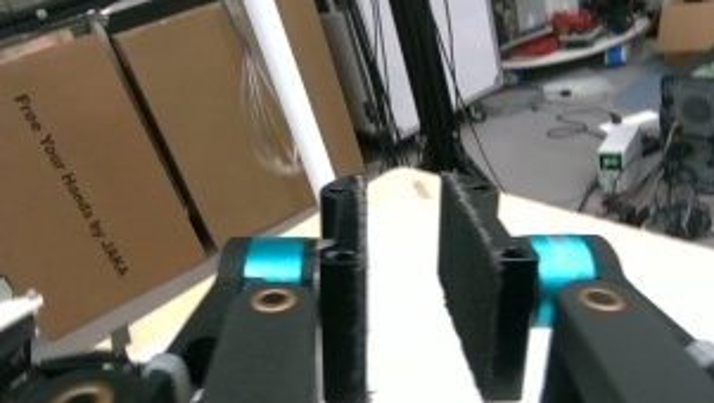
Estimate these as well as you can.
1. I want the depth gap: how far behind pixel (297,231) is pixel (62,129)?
Pixel (62,129) is 1.00 m farther back.
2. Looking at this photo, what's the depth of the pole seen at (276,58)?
Looks like 0.33 m.
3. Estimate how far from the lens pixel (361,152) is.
Maybe 2.48 m.
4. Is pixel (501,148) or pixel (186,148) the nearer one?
Should be pixel (186,148).
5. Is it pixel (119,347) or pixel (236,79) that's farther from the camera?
Pixel (236,79) is deeper.
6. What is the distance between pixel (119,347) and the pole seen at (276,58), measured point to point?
Roughly 0.40 m.
